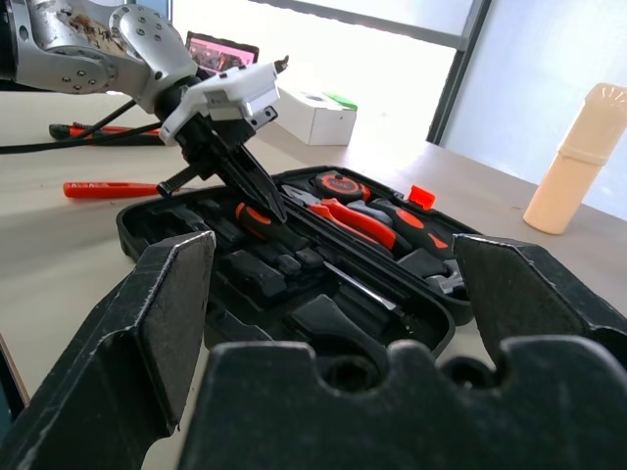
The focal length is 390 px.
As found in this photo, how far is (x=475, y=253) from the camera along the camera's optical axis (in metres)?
0.091

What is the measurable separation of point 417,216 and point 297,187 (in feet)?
0.415

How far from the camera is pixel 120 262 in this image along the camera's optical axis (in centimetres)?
27.7

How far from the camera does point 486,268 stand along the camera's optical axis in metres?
0.086

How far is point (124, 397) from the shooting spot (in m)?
0.059

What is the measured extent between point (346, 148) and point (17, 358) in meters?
0.527

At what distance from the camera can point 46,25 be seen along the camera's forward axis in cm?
25.4

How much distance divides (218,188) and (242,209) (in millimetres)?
33

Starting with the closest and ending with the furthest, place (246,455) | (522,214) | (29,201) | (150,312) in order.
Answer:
(246,455) → (150,312) → (29,201) → (522,214)

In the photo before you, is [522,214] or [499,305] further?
[522,214]

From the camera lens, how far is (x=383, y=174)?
54.9 centimetres

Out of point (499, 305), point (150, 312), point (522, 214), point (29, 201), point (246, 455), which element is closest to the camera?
point (246, 455)

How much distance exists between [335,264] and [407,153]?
438 mm

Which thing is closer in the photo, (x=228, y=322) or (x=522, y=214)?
(x=228, y=322)

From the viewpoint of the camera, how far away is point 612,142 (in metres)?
0.438

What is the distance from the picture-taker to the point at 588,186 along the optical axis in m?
0.466

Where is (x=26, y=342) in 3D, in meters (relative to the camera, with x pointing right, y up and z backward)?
(-0.151, -0.059, -0.208)

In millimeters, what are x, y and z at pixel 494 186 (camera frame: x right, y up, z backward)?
(300, 75, -618)

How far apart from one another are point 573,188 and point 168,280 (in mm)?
533

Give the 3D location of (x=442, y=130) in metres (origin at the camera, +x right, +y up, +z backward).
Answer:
(0.388, 0.294, -1.107)

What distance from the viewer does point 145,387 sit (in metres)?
0.062

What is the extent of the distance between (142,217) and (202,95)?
0.348 feet

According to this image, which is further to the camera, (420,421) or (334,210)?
(334,210)
